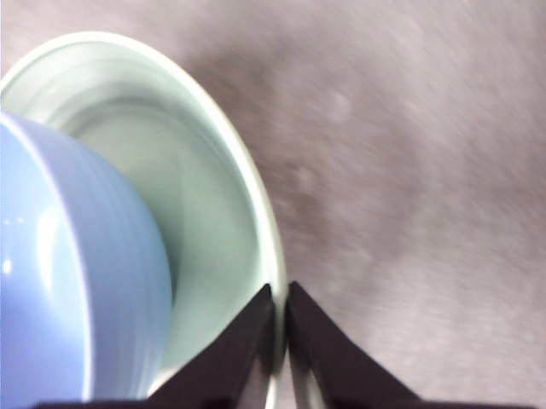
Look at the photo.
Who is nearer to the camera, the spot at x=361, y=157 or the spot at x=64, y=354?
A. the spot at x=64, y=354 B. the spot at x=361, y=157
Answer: A. the spot at x=64, y=354
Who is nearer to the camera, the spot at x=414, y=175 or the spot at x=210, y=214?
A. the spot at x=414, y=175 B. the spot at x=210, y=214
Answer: B. the spot at x=210, y=214
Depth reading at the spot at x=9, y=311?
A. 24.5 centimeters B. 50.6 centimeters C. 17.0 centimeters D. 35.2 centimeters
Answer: C. 17.0 centimeters
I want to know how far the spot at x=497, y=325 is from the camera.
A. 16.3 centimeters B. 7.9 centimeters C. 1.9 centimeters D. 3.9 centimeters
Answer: A. 16.3 centimeters
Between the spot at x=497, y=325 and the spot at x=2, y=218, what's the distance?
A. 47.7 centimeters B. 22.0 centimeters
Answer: B. 22.0 centimeters
